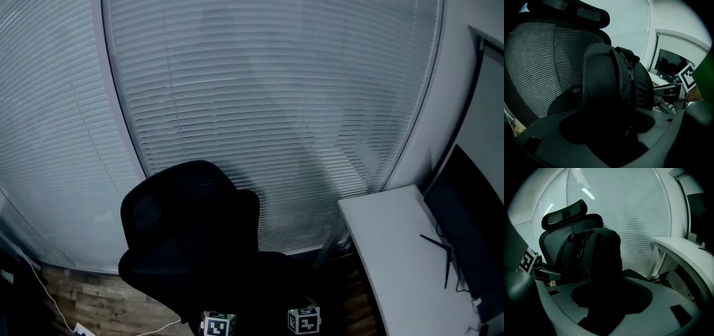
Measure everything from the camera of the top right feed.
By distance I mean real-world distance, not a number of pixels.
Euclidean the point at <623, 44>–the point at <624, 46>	0.027 m
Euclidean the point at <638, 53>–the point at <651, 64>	0.753 m
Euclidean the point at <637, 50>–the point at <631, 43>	0.178 m
